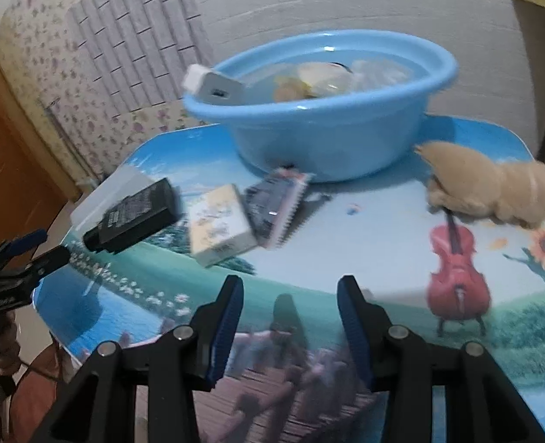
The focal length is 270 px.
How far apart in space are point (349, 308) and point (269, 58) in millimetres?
318

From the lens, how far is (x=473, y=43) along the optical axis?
0.432 meters

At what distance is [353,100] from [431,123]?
0.189 metres

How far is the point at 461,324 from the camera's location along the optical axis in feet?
0.390

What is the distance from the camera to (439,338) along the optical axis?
11.9 cm

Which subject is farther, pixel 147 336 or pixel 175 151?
pixel 175 151

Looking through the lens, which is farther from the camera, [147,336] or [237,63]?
[237,63]

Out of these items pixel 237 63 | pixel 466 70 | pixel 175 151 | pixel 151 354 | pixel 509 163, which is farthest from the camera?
pixel 466 70

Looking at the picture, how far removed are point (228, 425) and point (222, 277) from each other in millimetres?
105

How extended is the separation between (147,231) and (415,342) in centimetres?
24.1

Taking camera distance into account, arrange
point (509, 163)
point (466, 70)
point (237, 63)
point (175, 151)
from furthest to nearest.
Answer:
point (466, 70)
point (175, 151)
point (237, 63)
point (509, 163)

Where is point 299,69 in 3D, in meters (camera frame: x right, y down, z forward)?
(0.026, -0.161, 0.248)

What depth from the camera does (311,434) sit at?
106 mm

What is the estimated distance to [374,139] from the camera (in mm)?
171

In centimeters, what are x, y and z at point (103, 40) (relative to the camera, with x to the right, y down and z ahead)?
(-67.6, -68.6, 69.7)

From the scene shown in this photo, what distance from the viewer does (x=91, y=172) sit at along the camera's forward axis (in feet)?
3.822

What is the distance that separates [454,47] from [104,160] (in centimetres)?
169.5

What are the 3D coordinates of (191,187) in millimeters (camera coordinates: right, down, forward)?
(-90, -37, 282)

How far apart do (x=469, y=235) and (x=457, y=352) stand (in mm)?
125

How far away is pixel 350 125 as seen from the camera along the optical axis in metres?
0.157

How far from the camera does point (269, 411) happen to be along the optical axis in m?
0.121

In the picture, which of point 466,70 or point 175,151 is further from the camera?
point 466,70

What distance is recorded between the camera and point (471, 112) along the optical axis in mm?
590
